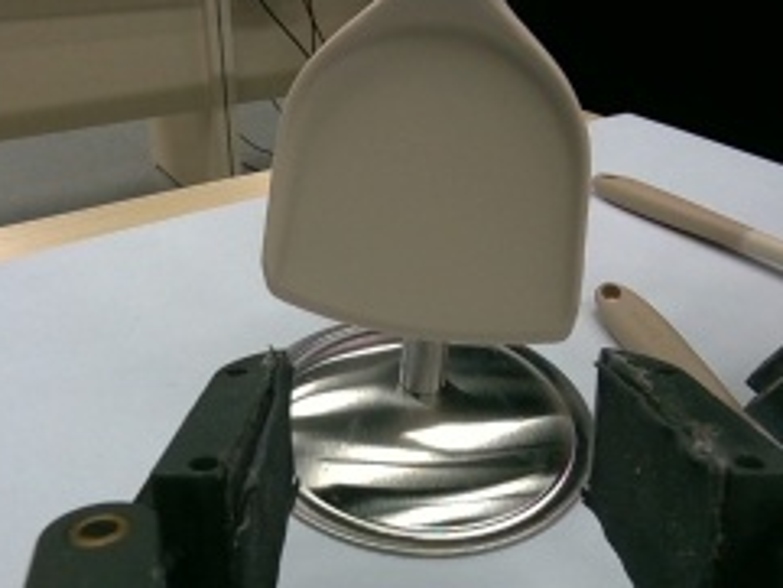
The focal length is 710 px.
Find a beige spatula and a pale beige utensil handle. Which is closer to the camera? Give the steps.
Beige spatula: pixel (427, 206), depth ≈ 19.2 cm
Pale beige utensil handle: pixel (628, 193), depth ≈ 47.0 cm
Comparison: 19.2 < 47.0
Closer: beige spatula
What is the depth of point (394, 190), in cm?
19.2
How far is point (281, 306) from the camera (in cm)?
36.9
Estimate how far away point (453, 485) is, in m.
0.270
